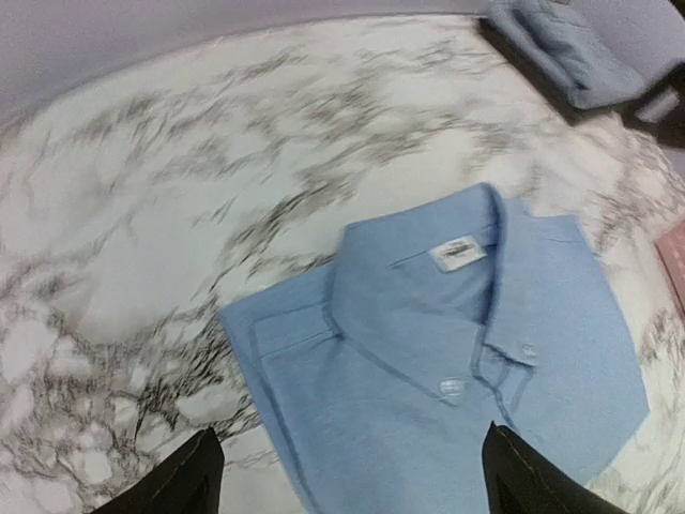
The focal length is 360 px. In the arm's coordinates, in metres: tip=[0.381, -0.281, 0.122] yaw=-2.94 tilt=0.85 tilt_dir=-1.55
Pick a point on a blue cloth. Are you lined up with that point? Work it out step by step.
Blue cloth: pixel (381, 359)
Going straight down, the gripper lands at: (317, 432)
Offset right in the picture ≈ 0.035 m
Offset up in the picture ≈ 0.042 m
Picture right, in the arm's axes = (cos(yaw), sin(yaw)) = (cos(-2.94), sin(-2.94)) = (-0.980, -0.200)
Picture up, in the arm's axes = (-sin(yaw), cos(yaw)) = (0.200, -0.980)
Move = offset right * picture right + offset up * picture up = 0.035 * (-0.980, -0.200) + 0.042 * (0.200, -0.980) = (-0.026, -0.048) m
Target = tip + move = (0.381, -0.281) + (-0.026, -0.048) = (0.355, -0.329) m
Length of the move = sqrt((-0.026)^2 + (-0.048)^2) = 0.055 m
Lined up (within 0.02 m)? 0.055 >= 0.02, so no
